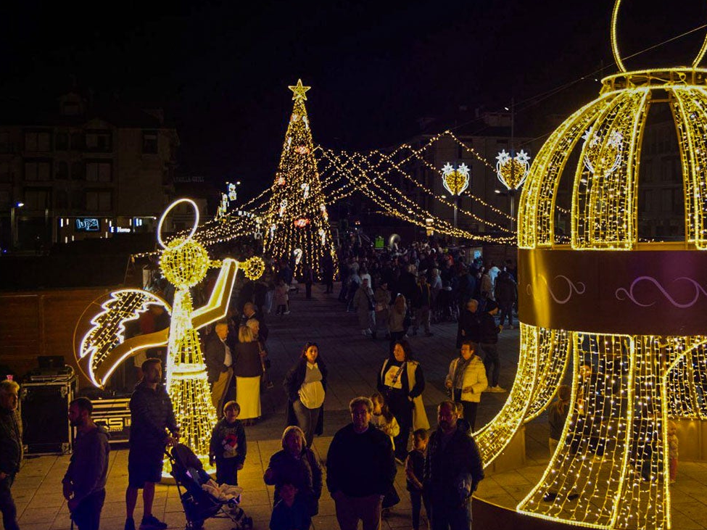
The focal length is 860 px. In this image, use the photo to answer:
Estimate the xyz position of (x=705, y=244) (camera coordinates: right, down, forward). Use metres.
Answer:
(3.25, -0.19, 7.75)

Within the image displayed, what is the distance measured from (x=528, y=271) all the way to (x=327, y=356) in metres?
10.5

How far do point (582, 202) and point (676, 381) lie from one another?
4217 centimetres

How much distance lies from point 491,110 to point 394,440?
51883 millimetres

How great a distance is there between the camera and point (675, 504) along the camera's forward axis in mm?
7970

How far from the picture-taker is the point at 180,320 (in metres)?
9.29

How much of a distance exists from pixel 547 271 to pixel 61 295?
9.16 metres

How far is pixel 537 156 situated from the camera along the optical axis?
7.76 meters

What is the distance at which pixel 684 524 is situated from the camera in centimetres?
742

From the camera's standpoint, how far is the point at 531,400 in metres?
7.45

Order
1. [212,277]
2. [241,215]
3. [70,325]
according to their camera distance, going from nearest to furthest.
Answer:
1. [70,325]
2. [212,277]
3. [241,215]

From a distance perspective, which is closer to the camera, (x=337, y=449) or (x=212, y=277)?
(x=337, y=449)

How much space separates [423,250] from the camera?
3606 centimetres

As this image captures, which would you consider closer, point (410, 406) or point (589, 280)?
point (589, 280)

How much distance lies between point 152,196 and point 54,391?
50.3m

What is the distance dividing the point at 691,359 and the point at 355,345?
9.52 m

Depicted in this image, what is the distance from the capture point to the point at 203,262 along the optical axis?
9177mm

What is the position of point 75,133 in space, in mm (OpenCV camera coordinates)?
(-18693, -8877, 59338)

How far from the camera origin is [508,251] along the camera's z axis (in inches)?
1675

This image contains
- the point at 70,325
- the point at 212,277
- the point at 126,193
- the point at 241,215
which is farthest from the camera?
the point at 126,193

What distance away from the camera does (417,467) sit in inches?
267

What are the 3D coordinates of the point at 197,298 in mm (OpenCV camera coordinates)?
(-3822, 817, 21521)
